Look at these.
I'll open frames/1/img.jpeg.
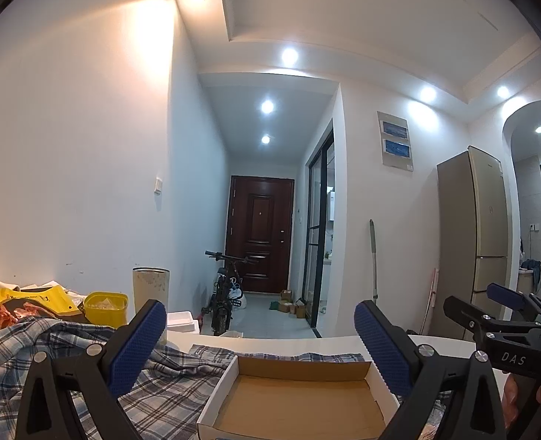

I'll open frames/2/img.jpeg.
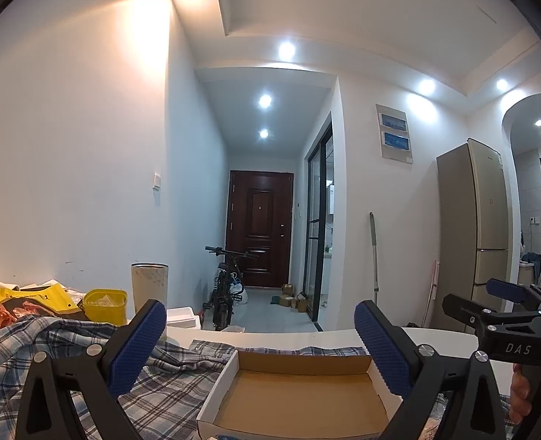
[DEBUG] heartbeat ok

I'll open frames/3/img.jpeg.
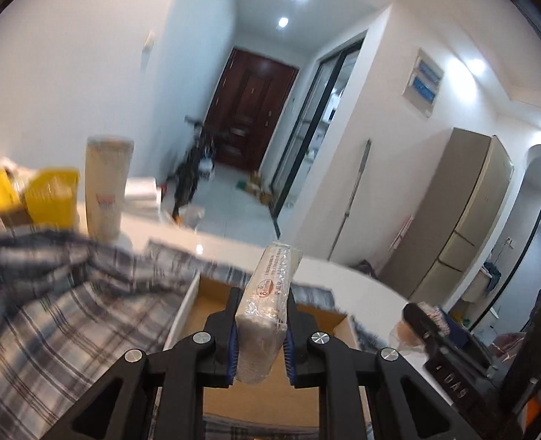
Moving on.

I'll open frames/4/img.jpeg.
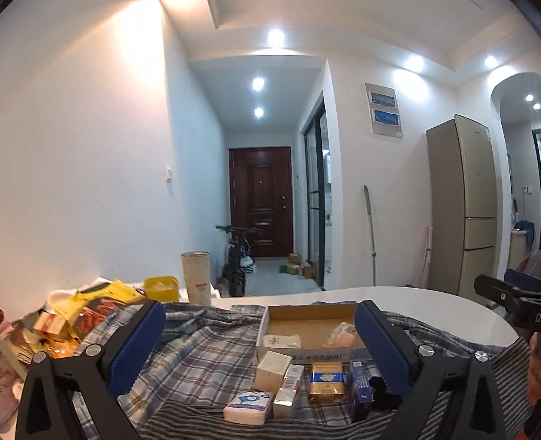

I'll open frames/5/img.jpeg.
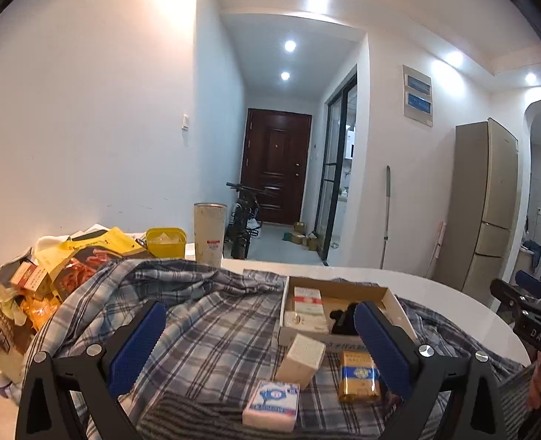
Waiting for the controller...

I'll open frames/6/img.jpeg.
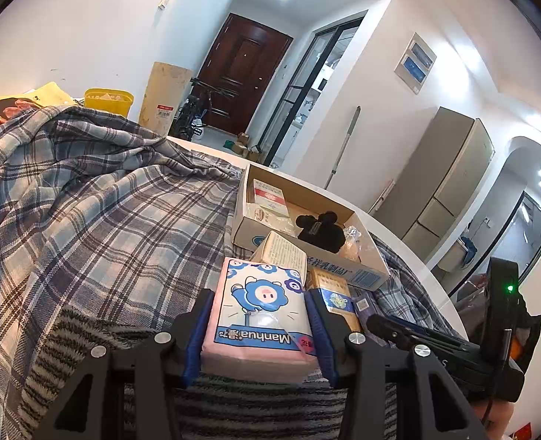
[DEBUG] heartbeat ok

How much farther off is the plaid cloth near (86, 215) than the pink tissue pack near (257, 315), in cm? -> 7 centimetres
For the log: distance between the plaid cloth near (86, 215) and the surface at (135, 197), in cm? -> 8 centimetres
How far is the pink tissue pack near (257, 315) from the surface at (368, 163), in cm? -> 189 centimetres
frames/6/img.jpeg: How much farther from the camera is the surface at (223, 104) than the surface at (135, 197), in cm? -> 335 centimetres
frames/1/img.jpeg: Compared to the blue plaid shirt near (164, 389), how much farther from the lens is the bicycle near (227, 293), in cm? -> 213 centimetres
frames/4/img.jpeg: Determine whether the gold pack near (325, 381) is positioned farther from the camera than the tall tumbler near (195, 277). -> No
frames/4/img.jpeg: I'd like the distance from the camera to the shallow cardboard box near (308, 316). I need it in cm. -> 52 centimetres
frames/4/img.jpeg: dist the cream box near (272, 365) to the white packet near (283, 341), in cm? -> 12 centimetres
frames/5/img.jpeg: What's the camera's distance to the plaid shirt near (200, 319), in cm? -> 35 centimetres
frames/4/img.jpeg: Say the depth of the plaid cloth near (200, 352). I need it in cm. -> 39 centimetres
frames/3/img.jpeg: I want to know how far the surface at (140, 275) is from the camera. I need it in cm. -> 27 centimetres
